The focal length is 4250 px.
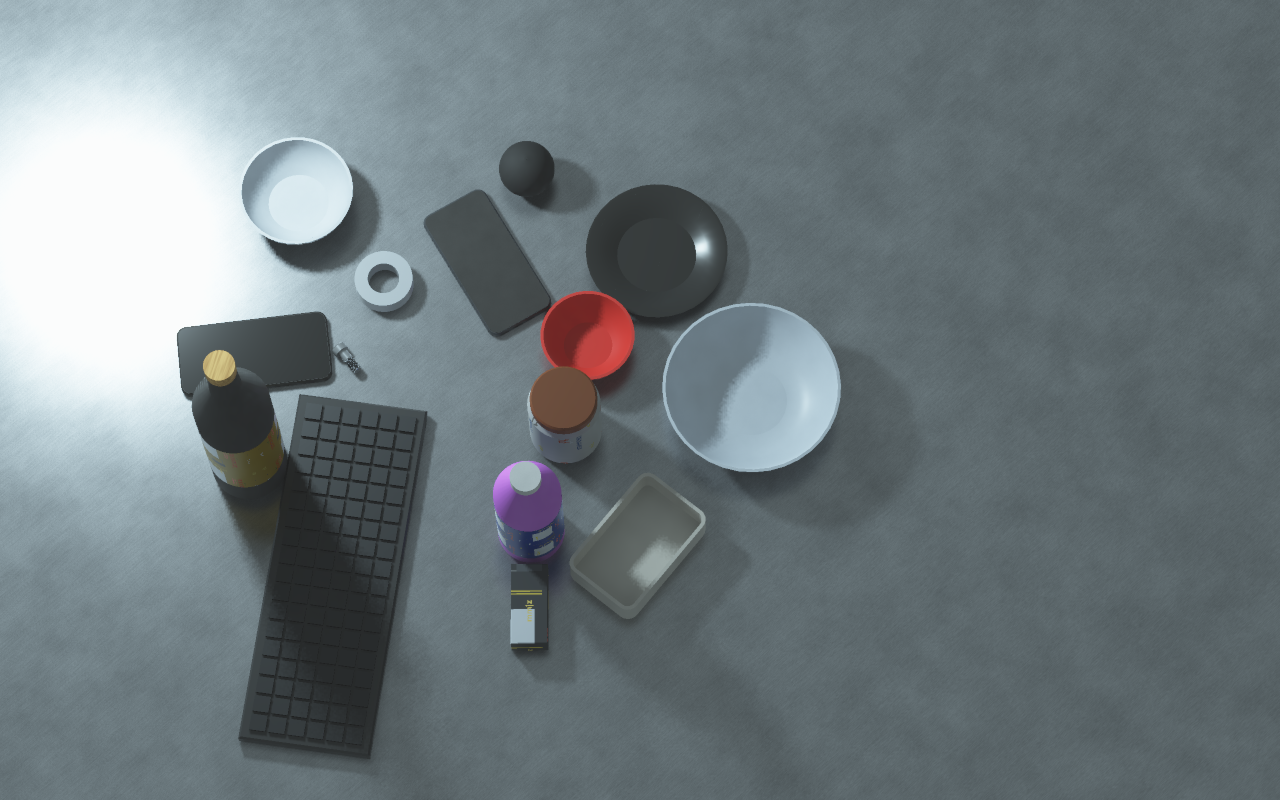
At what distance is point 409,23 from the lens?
4401 millimetres

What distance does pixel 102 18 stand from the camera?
14.453 ft

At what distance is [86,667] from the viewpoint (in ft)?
13.733

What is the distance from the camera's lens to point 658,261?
4.311 meters

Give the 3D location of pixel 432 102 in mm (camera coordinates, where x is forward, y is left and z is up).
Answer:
(4373, 213, 306)

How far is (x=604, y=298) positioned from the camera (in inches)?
168.09

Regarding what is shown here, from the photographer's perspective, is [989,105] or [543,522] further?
[989,105]

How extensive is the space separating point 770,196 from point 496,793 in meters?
0.679

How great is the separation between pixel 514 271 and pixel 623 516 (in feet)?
0.920

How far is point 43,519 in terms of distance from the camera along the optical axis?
4234 mm

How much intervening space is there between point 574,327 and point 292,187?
326 mm

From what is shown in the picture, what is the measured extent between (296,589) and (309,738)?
0.151m

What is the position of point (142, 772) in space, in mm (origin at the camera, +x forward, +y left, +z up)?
(4152, 486, -364)

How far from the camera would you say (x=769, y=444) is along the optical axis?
424.6 centimetres

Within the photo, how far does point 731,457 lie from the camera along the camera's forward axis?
4.230m
